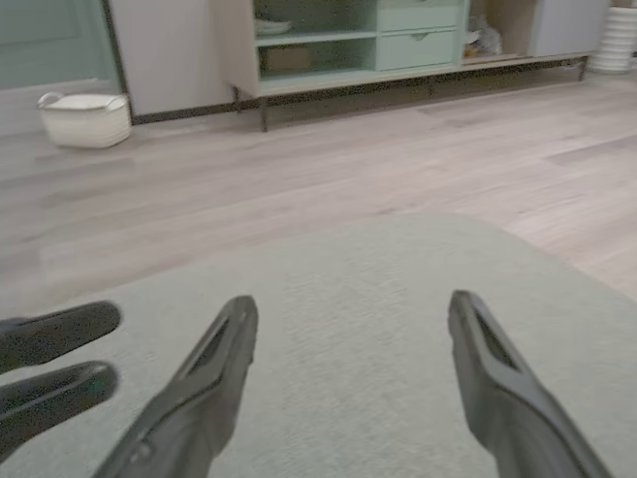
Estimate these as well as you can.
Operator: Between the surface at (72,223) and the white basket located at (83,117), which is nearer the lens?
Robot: The surface at (72,223), by the look of it.
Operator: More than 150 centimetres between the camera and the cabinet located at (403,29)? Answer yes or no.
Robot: yes
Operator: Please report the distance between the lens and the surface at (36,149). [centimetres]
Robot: It's about 188.1 centimetres away.
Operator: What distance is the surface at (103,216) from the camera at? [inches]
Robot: The surface at (103,216) sits about 53.6 inches away.
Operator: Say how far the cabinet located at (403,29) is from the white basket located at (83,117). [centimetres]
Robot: ~128.5 centimetres
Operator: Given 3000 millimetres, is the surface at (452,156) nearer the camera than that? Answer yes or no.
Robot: yes
